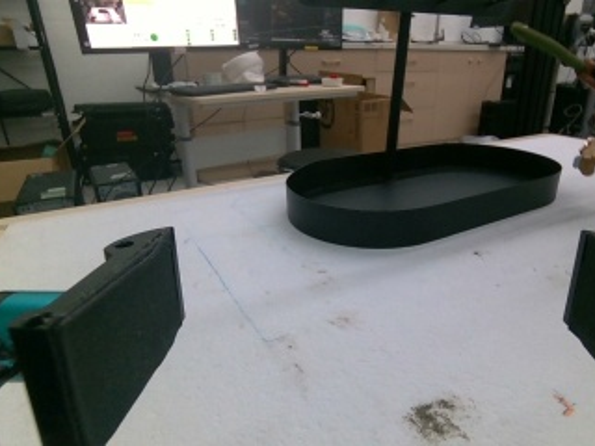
Now determine: the spot at pixel x=437, y=298 or the lit monitor at x=155, y=21, which is farther from the camera? the lit monitor at x=155, y=21
Let me know the depth of the spot at pixel x=424, y=270. 26.3 cm
Camera-to-spot at pixel x=331, y=290 range? 24.2 cm
What depth would a depth sensor at the camera report for the spot at pixel x=514, y=287? 23.9 cm
